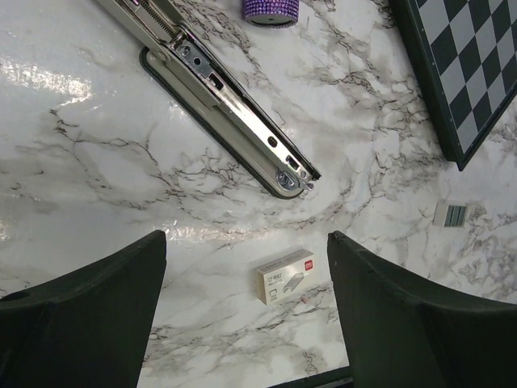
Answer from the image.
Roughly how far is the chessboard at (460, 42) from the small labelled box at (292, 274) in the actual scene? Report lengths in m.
0.295 m

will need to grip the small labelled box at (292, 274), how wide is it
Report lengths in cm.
3.2 cm

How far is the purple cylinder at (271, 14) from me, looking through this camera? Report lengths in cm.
20.2 cm

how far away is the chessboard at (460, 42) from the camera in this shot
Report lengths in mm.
324 mm

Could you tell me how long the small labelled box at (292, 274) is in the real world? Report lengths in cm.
5.6 cm

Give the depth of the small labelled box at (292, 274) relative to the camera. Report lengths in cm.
27.4 cm

